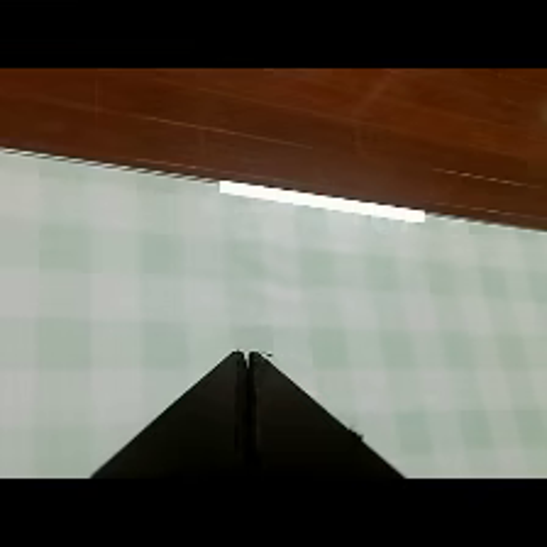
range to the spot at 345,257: 572 mm
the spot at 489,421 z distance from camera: 575 mm
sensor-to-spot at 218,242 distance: 516 mm
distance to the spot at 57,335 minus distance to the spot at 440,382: -138 mm
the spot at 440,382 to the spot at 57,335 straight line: 356 mm
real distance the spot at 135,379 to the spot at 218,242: 143 mm
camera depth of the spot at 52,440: 401 mm
